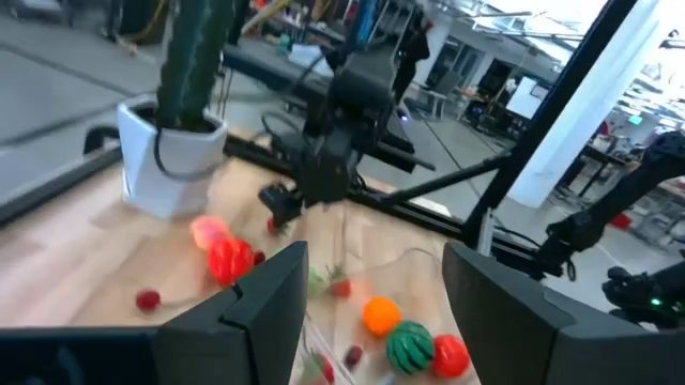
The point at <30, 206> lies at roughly 0.37 meters from the camera.
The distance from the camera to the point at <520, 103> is 4.38 meters.
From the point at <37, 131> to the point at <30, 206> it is 1.86 meters.
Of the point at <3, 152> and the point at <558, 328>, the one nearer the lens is the point at <558, 328>.
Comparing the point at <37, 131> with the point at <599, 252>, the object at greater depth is the point at <599, 252>.
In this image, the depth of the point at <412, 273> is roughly 0.58 meters.
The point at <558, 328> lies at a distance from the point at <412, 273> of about 0.53 meters.
